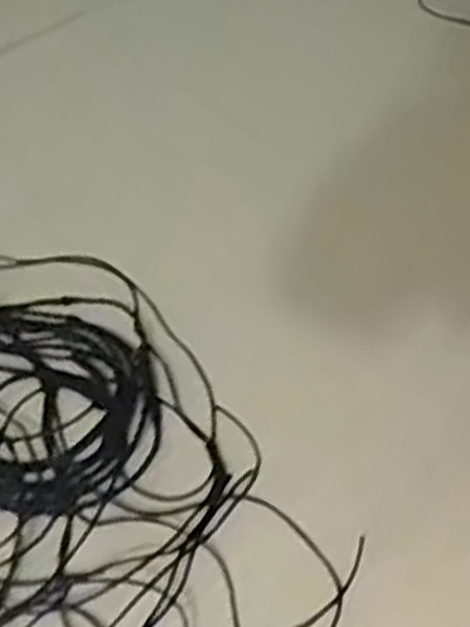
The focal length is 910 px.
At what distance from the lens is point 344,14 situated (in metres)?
0.549

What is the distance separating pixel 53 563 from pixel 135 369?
0.267 ft

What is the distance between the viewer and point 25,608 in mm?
276

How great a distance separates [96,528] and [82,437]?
0.130 feet

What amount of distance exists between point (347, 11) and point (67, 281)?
0.269m

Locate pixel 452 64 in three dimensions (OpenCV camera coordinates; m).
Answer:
(0.112, -0.126, 0.470)

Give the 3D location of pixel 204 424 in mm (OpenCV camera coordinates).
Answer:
(-11, 40, 325)

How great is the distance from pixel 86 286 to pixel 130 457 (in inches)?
3.68

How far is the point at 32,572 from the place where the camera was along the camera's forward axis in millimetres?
287

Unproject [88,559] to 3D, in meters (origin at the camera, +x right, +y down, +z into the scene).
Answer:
(-0.047, 0.079, 0.289)

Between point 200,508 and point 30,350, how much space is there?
0.339ft

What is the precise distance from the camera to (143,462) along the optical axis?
1.027 feet

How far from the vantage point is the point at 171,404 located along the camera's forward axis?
33.3 cm

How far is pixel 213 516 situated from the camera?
0.296 metres

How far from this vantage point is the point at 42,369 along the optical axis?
348mm

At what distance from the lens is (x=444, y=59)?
0.475m

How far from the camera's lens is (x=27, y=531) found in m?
0.296
